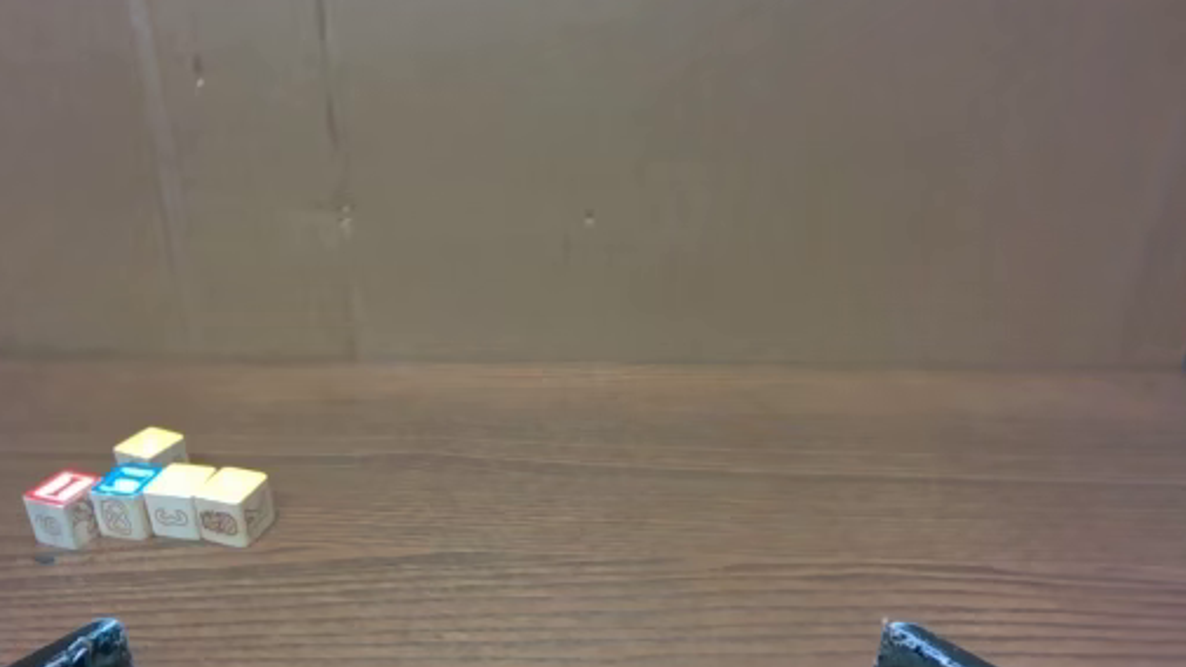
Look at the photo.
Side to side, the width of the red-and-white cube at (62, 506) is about 3 cm.
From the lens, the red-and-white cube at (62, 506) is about 41 cm away.
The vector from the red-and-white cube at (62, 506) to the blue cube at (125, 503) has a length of 3 cm.
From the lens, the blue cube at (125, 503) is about 42 cm away.
